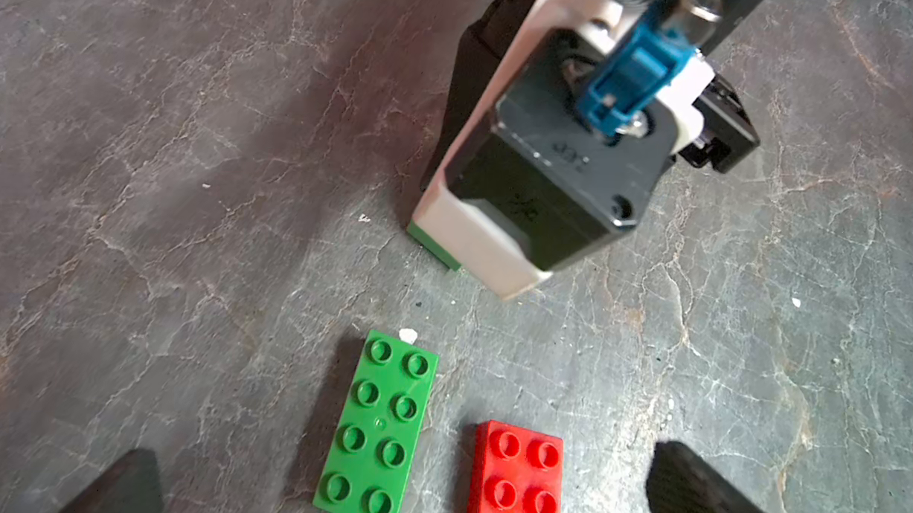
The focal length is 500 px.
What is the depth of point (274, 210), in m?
0.250
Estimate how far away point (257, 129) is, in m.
0.269
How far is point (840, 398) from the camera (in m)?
0.252
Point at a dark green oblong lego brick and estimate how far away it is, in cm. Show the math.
Location: (388, 396)
Edge pixels: (340, 419), (416, 444)
Apparent span = √((416 − 340)² + (444 − 419)²) = 80 px
True span ≈ 3.1 cm
Distance from the camera = focal length × true span / apparent span = 500 × 3.1 / 80 = 19.4 cm
